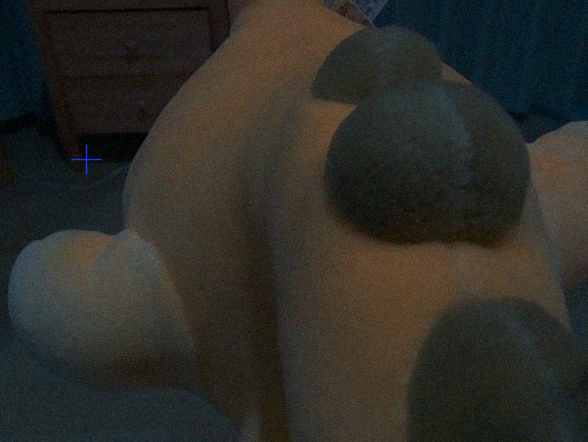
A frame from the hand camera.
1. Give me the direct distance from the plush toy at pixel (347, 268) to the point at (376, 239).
The Euclidean distance from the plush toy at pixel (347, 268) to the point at (376, 239) measures 0.5 cm.
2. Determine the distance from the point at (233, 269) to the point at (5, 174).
distance from the point at (233, 269) to the point at (5, 174) is roughly 149.3 cm
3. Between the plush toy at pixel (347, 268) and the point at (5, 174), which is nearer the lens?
Of the point at (5, 174) and the plush toy at pixel (347, 268), the shallower in depth is the plush toy at pixel (347, 268).
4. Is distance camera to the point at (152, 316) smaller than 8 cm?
no
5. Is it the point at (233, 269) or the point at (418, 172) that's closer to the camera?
Looking at the point at (233, 269) and the point at (418, 172), the camera sits closer to the point at (418, 172).
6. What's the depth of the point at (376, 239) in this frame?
From the viewpoint of this photo, the point at (376, 239) is 6.5 cm away.
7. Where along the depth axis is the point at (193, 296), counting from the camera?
The camera sees the point at (193, 296) at a depth of 13.1 cm.
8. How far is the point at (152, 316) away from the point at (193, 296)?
The point at (152, 316) and the point at (193, 296) are 1.3 cm apart.
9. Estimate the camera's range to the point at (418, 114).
Relative to the camera, the point at (418, 114) sits at a depth of 6.1 cm.
